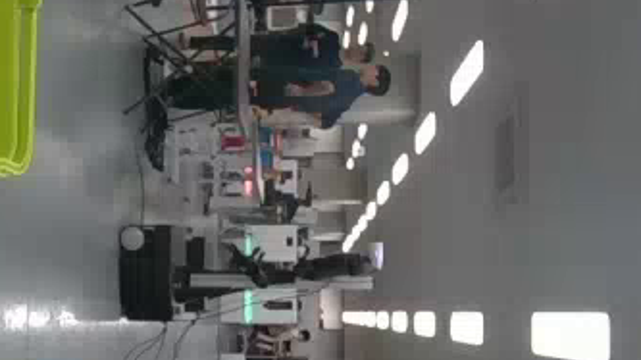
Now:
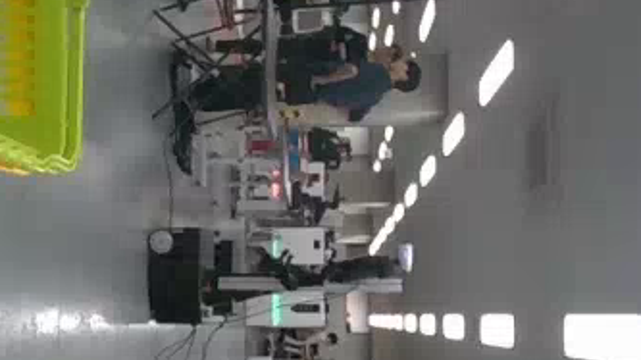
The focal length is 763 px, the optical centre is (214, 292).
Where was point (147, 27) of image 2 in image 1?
[118, 22]
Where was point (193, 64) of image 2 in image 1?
[165, 60]
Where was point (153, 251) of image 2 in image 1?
[123, 248]
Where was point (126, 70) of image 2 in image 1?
[97, 66]
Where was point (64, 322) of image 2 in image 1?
[33, 319]
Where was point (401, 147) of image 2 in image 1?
[373, 145]
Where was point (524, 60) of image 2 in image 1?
[494, 62]
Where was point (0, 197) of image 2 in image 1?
out of view
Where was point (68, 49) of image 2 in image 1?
[19, 51]
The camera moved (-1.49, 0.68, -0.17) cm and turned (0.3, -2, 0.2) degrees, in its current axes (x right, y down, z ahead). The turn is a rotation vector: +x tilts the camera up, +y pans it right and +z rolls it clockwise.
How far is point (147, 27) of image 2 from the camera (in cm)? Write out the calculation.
Match in image 1: (118, 22)
Lens distortion: small
With the camera's turn undone = (118, 22) rotated by (-0.3, 2, -0.2) degrees = (144, 28)
Parallax in x = 144 - 147 = -3 px, too small to triangulate
Depth by eye ≈ 466.2 cm
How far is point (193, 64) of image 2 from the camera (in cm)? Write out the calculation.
Match in image 1: (165, 60)
Lens distortion: small
With the camera's turn undone = (165, 60) rotated by (-0.3, 2, -0.2) degrees = (191, 65)
Parallax in x = 191 - 193 = -2 px, too small to triangulate
Depth by eye ≈ 555.1 cm
